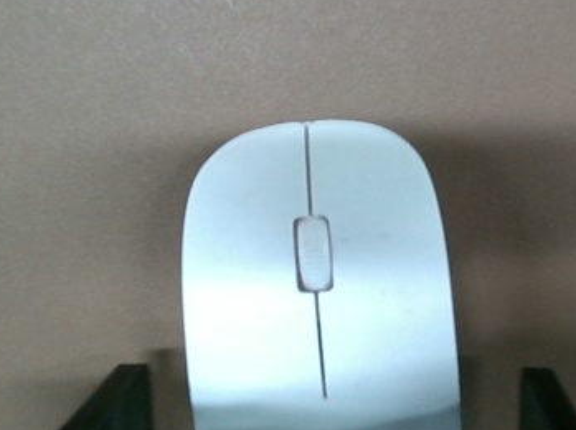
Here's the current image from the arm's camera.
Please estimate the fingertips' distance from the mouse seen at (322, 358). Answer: Approximately 3.0cm.
